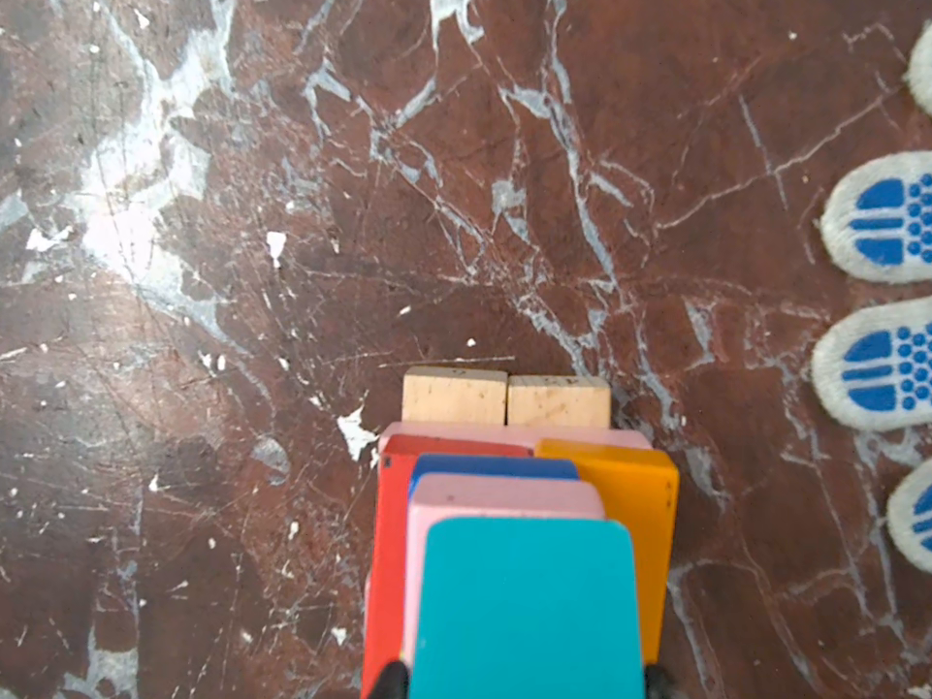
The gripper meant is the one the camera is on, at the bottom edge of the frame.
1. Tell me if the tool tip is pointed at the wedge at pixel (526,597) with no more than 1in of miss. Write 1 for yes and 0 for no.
1
